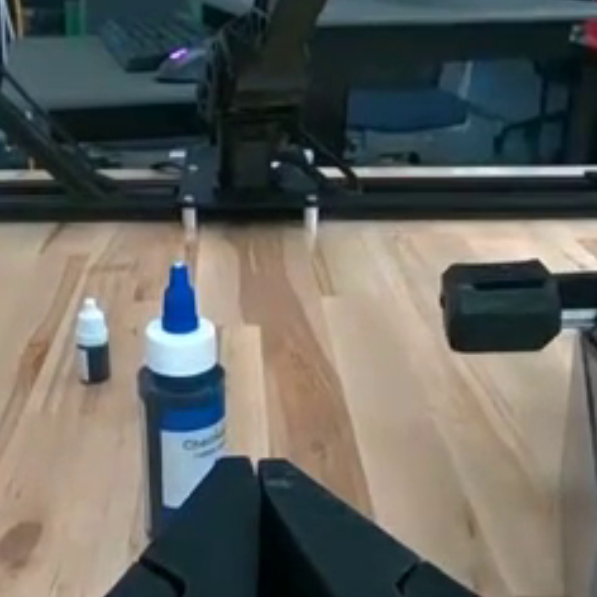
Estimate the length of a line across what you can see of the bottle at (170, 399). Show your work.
Real size ≈ 3.1 cm
Edge pixels: (142, 399), (223, 399)
Size in pixels = 223 - 142 = 81 px
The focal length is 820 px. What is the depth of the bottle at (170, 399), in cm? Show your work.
Distance from the camera = focal length × real size / size in pixels = 820 × 3.1 / 81 = 31.4 cm
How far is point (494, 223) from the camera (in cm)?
71.5
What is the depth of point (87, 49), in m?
1.381
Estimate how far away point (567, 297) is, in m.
0.262
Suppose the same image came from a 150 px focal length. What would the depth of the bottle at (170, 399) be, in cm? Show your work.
Distance from the camera = focal length × real size / size in pixels = 150 × 3.1 / 81 = 5.7 cm
